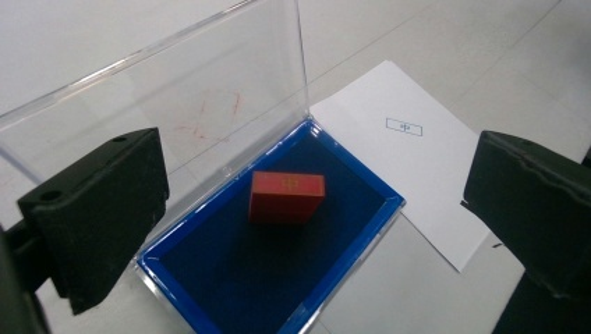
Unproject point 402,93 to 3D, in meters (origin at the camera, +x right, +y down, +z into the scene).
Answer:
(0.091, -0.061, 0.253)

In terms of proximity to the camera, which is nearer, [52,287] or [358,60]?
[52,287]

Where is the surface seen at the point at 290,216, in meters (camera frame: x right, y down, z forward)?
(-0.002, 0.026, 0.157)

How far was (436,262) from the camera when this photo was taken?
188mm

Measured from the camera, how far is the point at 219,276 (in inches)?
5.95

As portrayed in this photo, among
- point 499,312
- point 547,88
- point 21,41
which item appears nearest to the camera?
point 499,312

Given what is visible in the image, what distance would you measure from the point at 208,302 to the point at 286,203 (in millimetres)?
61

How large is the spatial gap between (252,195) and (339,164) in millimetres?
77

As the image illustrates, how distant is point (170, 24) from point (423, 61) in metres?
0.224

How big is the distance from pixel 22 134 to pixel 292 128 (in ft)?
0.440

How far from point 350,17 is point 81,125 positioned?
259 mm

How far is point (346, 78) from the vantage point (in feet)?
0.823

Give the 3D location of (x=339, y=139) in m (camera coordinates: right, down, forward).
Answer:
(0.033, -0.019, 0.218)

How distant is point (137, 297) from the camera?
153mm

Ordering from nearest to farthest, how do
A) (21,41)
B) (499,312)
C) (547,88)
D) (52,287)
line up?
(52,287)
(499,312)
(21,41)
(547,88)

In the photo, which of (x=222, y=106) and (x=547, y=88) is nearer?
(x=222, y=106)

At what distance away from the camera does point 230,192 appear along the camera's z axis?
0.563 ft

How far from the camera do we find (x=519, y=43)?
0.321 metres

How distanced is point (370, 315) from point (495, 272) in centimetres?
9.1

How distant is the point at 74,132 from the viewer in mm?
110

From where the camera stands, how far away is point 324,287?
155 millimetres

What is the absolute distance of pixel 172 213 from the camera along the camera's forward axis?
173mm

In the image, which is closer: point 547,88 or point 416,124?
point 416,124
